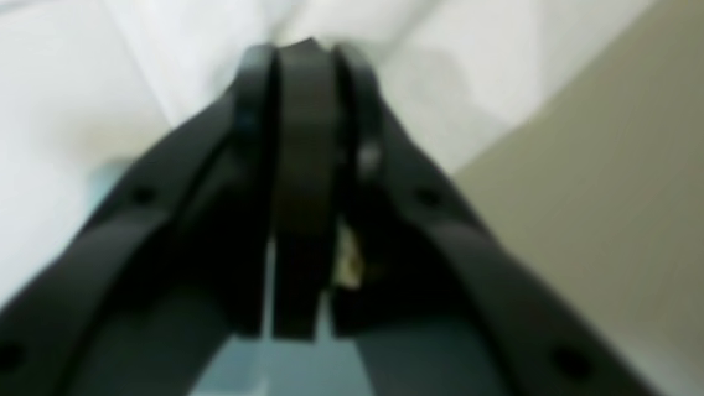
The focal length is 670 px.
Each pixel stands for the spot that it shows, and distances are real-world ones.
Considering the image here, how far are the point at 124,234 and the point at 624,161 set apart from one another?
122 millimetres

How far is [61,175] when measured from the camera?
0.471 feet

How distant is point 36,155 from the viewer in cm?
14.2

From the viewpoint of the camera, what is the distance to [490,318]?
70 millimetres

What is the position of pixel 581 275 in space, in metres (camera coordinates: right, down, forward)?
(0.056, 0.018, 0.171)

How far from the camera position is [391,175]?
0.307 ft

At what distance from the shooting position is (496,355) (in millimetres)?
67

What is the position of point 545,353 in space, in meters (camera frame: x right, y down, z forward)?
(0.018, 0.015, 0.067)

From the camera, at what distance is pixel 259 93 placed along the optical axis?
100 mm

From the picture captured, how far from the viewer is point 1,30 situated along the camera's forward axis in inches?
5.14

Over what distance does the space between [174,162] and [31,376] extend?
0.126 feet

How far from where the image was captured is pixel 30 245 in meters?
0.150

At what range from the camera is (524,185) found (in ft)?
0.526

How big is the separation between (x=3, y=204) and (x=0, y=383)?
3.96 inches

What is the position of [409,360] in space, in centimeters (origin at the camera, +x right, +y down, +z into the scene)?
(0.7, 2.0, 8.8)
